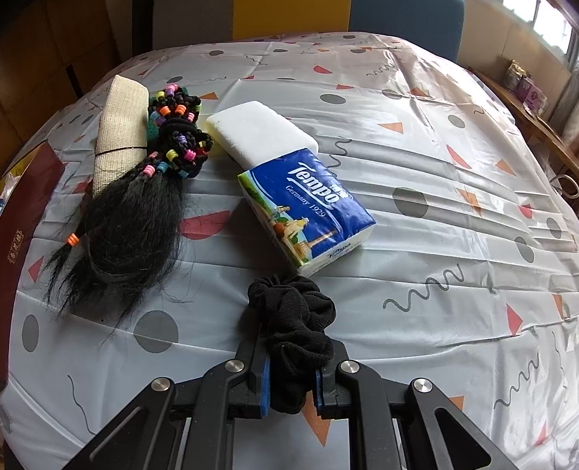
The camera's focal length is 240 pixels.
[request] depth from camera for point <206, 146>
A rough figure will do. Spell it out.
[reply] Fifteen centimetres
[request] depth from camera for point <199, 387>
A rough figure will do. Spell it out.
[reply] Seven centimetres
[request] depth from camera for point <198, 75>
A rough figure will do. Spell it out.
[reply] Thirty-three centimetres
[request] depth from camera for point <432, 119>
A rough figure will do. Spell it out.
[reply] Twenty-four centimetres
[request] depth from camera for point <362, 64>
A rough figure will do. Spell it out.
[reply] Thirty-two centimetres
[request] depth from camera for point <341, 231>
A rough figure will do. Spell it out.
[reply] Twelve centimetres
